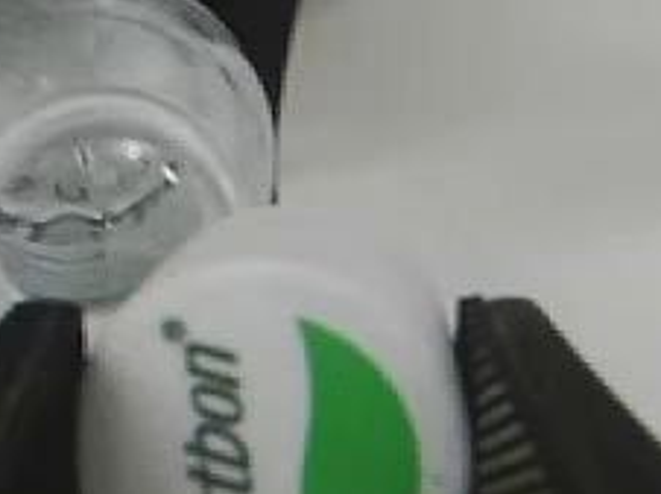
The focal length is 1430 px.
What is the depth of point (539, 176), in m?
0.338
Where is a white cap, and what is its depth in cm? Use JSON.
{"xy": [270, 472], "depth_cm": 10.2}
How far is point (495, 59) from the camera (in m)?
0.334
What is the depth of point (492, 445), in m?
0.104
